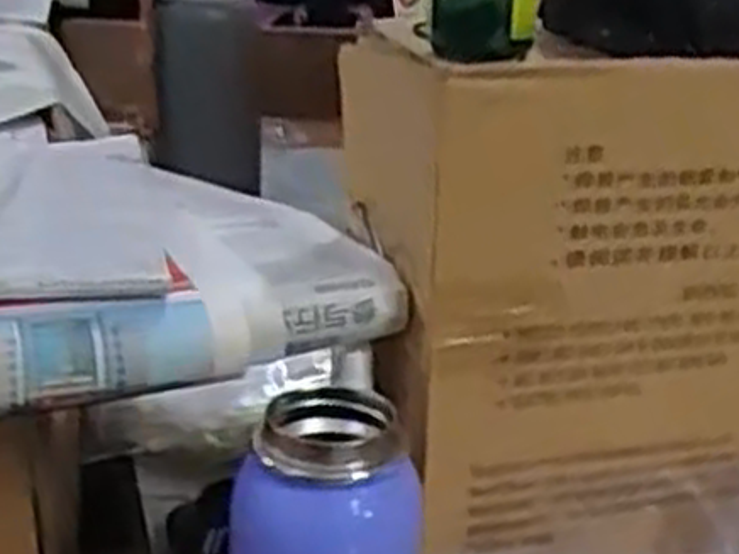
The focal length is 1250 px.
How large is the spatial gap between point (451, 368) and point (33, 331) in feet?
0.558

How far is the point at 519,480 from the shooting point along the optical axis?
1.884 feet

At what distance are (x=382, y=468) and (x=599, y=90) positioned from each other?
0.587ft

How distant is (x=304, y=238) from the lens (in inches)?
24.34

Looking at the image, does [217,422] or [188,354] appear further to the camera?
[217,422]

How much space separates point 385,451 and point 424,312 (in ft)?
0.278

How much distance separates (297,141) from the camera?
1456 millimetres

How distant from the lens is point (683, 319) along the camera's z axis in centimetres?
57.5

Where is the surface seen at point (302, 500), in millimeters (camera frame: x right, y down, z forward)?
(-24, 84, 471)

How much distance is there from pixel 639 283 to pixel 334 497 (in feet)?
0.595

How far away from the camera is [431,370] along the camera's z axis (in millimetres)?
551

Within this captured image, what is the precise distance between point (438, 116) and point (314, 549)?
179 mm

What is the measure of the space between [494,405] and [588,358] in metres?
0.050

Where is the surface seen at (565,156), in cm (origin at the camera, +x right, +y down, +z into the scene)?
(8.1, -5.0, 51.9)

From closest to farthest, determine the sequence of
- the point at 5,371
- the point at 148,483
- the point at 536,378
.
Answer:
1. the point at 5,371
2. the point at 536,378
3. the point at 148,483

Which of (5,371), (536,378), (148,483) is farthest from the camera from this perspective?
(148,483)

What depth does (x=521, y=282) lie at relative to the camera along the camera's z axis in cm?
54.0

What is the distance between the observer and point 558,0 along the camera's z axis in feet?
1.909

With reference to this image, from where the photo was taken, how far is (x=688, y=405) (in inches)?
23.20

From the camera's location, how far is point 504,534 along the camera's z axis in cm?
58.2

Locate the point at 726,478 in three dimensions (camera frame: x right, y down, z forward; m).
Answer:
(0.181, 0.102, 0.615)

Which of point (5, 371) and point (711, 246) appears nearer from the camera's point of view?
point (5, 371)
